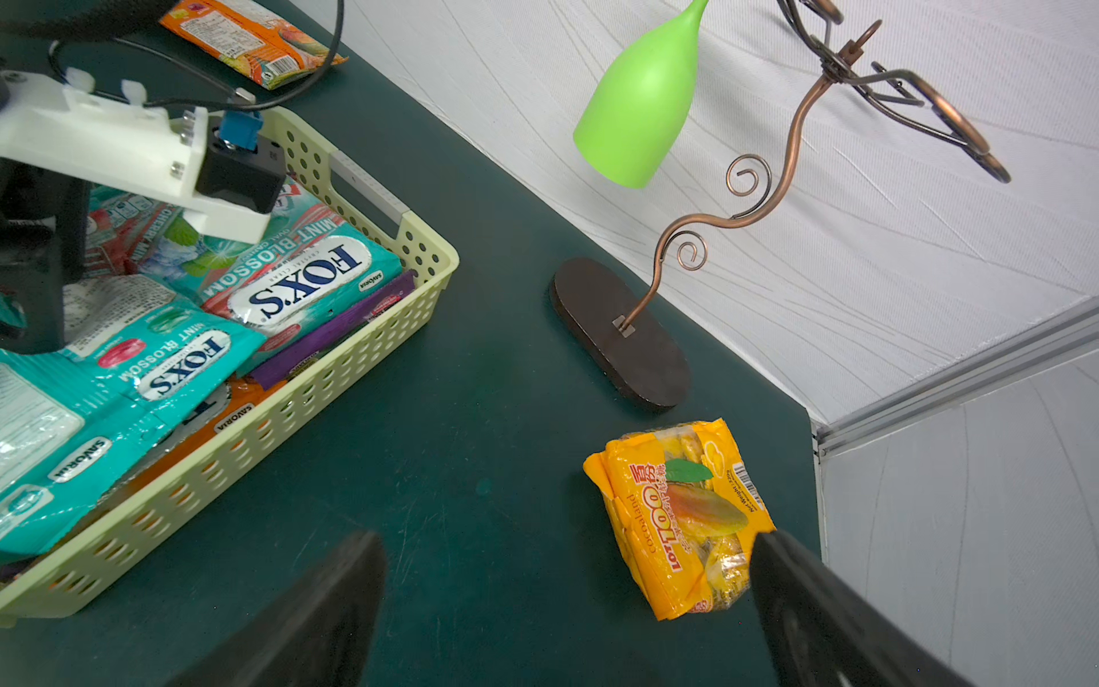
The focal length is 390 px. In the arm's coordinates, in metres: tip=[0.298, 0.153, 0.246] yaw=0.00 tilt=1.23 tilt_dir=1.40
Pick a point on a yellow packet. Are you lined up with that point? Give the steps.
Yellow packet: at (678, 512)
Going straight down, the gripper lands at: (403, 642)
Offset right in the image ≈ 0.207 m
Offset up in the image ≈ 0.095 m
Image right, in the arm's axes = (cos(yaw), sin(yaw)) = (cos(0.00), sin(0.00)) = (1.000, 0.000)
Image up, in the arm's axes = (-sin(yaw), cos(yaw)) = (0.000, 1.000)
Move = offset right · image right + offset up · image up = 0.207 · (1.000, 0.000) + 0.095 · (0.000, 1.000) = (0.207, 0.095) m
Target = tip + move = (0.298, 0.153) + (0.207, 0.095) = (0.505, 0.248) m
Length of the move = √(0.207² + 0.095²) = 0.228 m
Lined up (within 0.02 m)? 0.228 ≥ 0.02, so no
